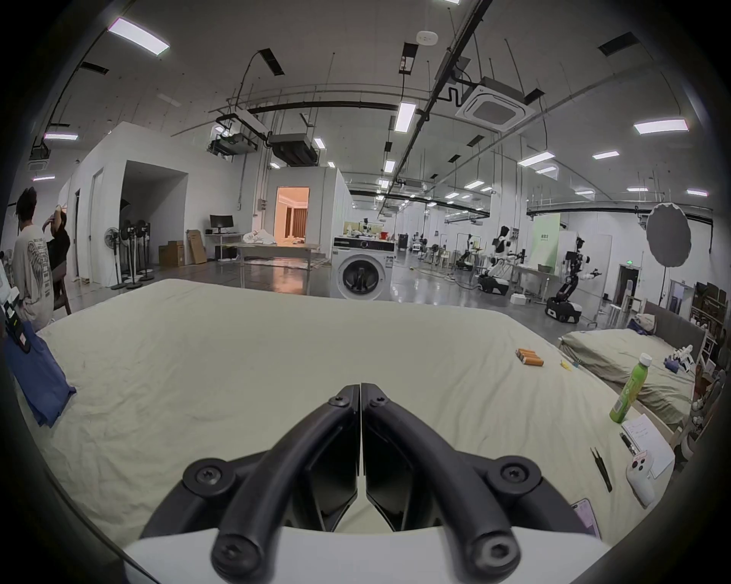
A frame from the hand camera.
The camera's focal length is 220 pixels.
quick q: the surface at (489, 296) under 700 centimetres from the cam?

Yes

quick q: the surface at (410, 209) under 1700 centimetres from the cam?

Yes

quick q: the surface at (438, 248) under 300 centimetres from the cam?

No

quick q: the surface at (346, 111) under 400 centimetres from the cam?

No

